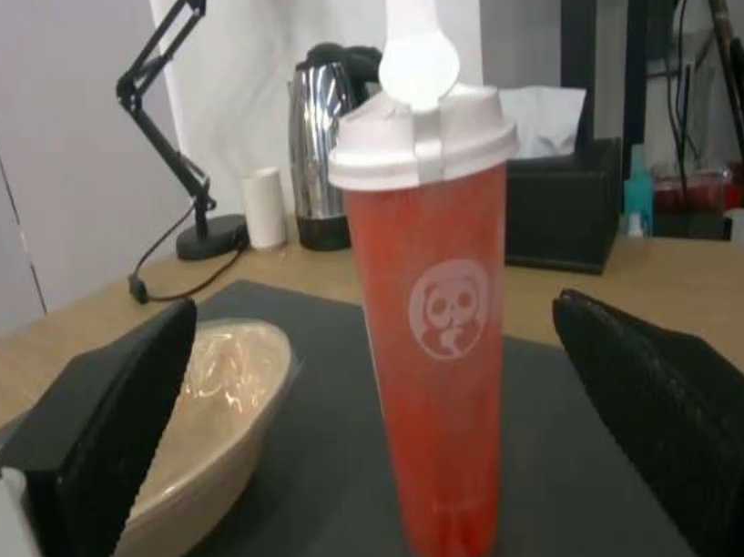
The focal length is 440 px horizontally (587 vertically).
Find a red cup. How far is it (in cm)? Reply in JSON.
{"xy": [426, 241], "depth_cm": 18.1}
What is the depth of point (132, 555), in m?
0.242
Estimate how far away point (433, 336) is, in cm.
19.7
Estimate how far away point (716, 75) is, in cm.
235.1
